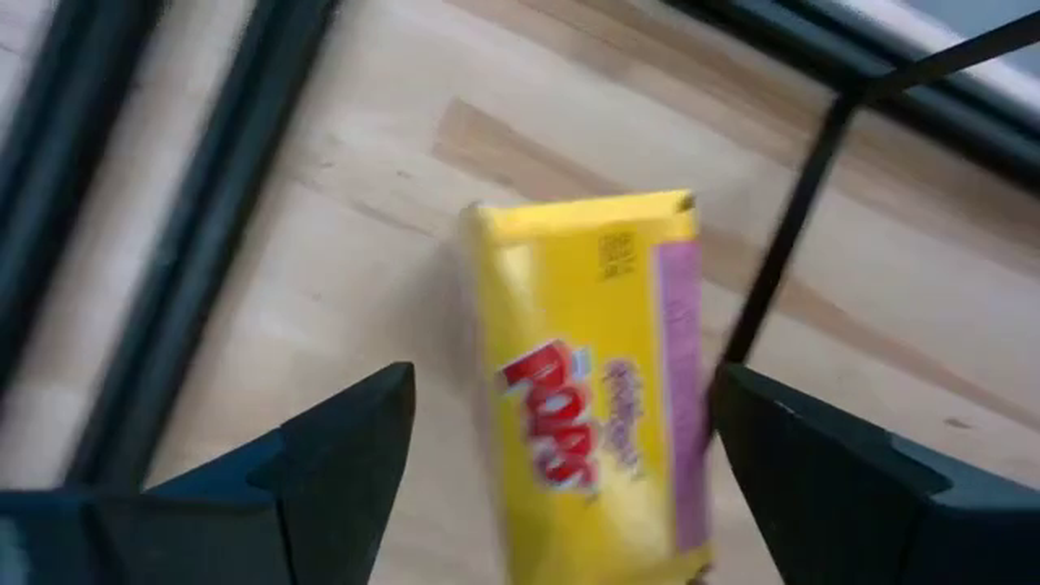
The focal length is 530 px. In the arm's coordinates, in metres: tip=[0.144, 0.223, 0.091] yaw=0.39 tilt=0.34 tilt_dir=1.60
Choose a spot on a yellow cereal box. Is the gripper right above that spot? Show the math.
Yellow cereal box: at (587, 270)
Where the gripper would land: (572, 388)
Offset right in the image ~ -0.002 m
Offset up in the image ~ 0.025 m
Image right, in the arm's axes = (cos(yaw), sin(yaw)) = (cos(0.39), sin(0.39)) = (0.925, 0.380)
Image up, in the arm's axes = (-sin(yaw), cos(yaw)) = (-0.380, 0.925)
Move = offset right * image right + offset up * image up = -0.002 * (0.925, 0.380) + 0.025 * (-0.380, 0.925) = (-0.011, 0.022) m
Target = tip + move = (0.144, 0.223) + (-0.011, 0.022) = (0.133, 0.245) m
Length of the move = sqrt((-0.011)**2 + 0.022**2) = 0.025 m
Lined up (within 0.02 m)? 0.025 >= 0.02, so no
